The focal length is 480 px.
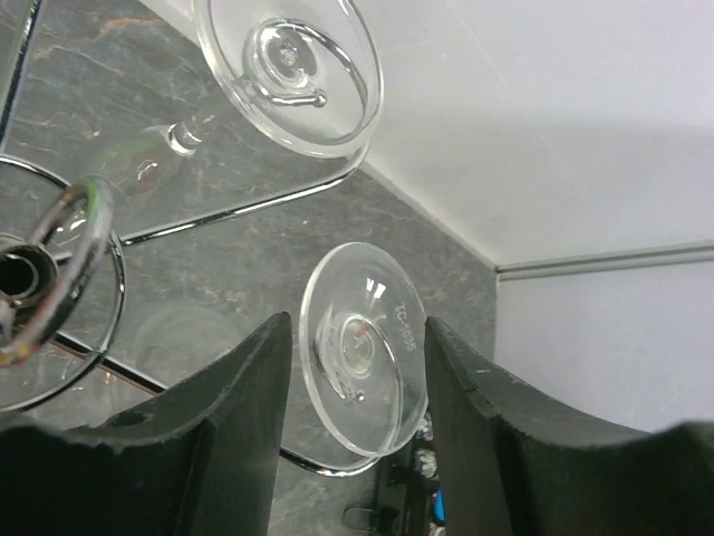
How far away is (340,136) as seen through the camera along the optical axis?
0.519ft

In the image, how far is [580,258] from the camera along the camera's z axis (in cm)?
93.8

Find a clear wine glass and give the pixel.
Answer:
(364, 350)

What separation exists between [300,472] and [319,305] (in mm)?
473

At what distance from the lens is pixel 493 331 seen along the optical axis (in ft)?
3.183

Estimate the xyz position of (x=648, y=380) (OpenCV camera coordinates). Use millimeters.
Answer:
(500, 192, 812)

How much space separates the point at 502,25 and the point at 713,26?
19.2 cm

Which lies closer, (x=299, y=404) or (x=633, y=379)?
(x=299, y=404)

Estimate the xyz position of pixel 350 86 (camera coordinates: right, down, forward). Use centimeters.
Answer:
(-0.2, -6.2, 16.4)

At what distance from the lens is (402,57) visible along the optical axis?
0.538m

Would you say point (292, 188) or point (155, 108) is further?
point (292, 188)

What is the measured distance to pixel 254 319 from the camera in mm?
535

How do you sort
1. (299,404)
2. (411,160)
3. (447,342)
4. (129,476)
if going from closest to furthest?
(129,476)
(447,342)
(299,404)
(411,160)

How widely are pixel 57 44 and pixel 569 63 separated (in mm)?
492

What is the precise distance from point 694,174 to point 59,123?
29.56 inches

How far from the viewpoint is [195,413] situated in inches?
3.14

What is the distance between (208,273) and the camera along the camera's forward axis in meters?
0.498

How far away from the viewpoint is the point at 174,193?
1.572ft
